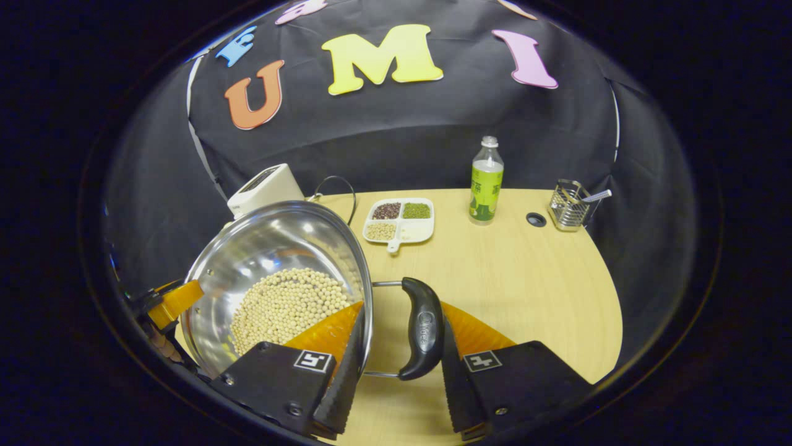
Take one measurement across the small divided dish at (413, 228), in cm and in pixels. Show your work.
Actual size ~ 16.8 cm
Edge pixels: (363, 225), (433, 225)
Size in pixels = 433 - 363 = 70 px
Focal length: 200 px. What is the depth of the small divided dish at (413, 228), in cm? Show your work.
Depth = focal length * actual size / size in pixels = 200 * 16.8 / 70 = 48.0 cm
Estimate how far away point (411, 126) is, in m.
0.547
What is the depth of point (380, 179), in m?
0.698
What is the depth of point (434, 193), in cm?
55.8
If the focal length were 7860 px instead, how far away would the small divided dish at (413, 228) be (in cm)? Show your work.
Depth = focal length * actual size / size in pixels = 7860 * 16.8 / 70 = 1886.4 cm
